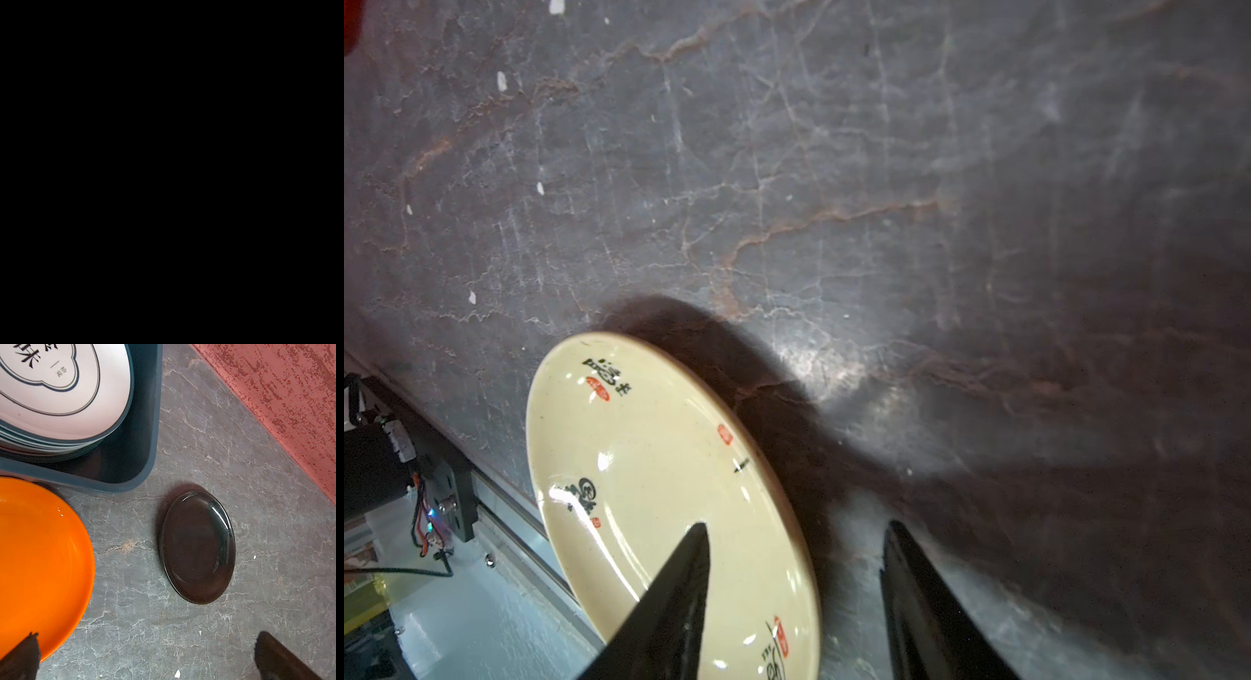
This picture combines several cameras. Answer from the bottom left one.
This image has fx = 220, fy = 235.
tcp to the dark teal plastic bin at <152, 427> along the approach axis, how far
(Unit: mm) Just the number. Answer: 166
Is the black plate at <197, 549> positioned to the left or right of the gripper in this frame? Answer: right
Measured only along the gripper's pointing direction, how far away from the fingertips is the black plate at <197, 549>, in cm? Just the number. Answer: 20.5
